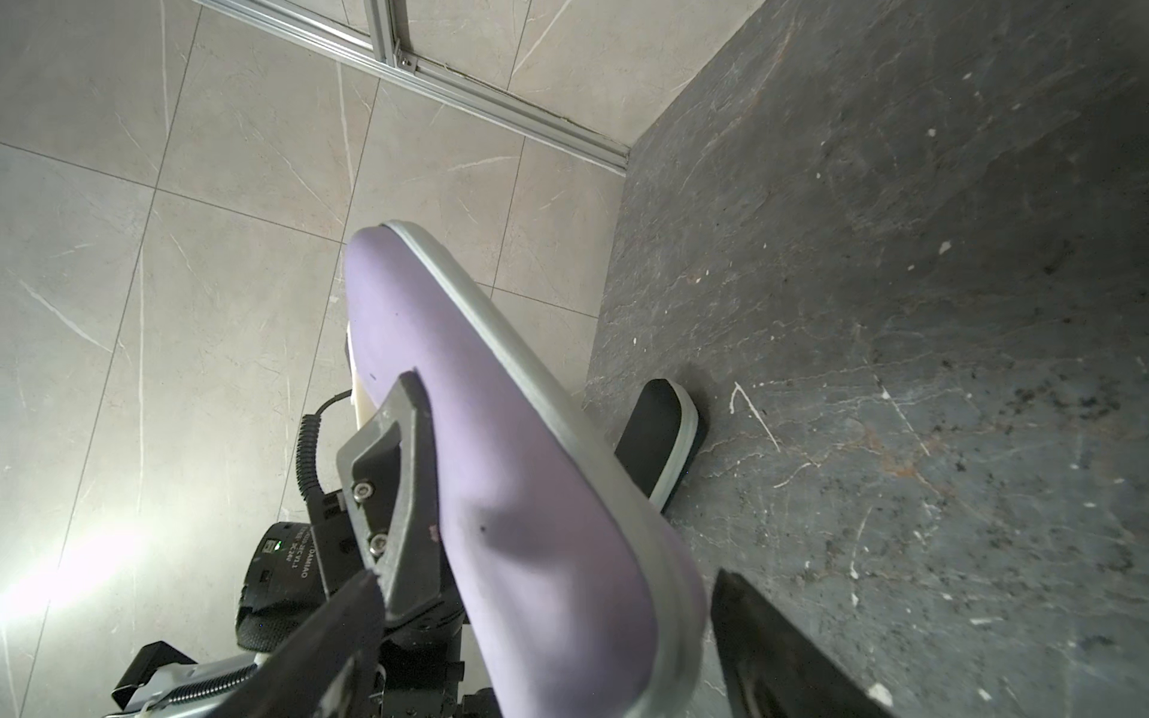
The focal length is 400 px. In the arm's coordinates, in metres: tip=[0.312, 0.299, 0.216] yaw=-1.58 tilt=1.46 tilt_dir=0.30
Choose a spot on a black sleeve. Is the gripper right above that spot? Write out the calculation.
Black sleeve: pixel (660, 436)
Spot straight below the gripper: (1079, 667)
Gap right in the picture ≈ -0.158 m
Gap up in the picture ≈ 0.183 m
Picture right, in the arm's axes = (cos(yaw), sin(yaw)) = (cos(-1.58), sin(-1.58)) = (-0.009, -1.000)
Picture up, in the arm's axes = (-sin(yaw), cos(yaw)) = (1.000, -0.009)
Move = gap right × picture right + gap up × picture up = -0.158 × (-0.009, -1.000) + 0.183 × (1.000, -0.009) = (0.184, 0.156) m
Goal = tip + move = (0.312, 0.299) + (0.184, 0.156) = (0.496, 0.455) m
Distance to move = √(0.184² + 0.156²) = 0.241 m
Lined up (within 0.02 m)? 0.241 ≥ 0.02, so no
